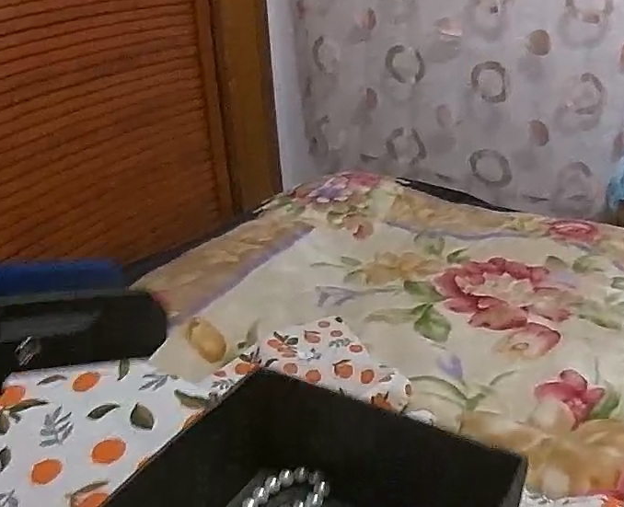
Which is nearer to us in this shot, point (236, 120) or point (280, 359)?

point (280, 359)

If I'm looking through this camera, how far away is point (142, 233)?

roughly 118.0 centimetres

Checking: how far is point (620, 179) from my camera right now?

roughly 171.0 centimetres

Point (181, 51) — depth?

roughly 119.0 centimetres

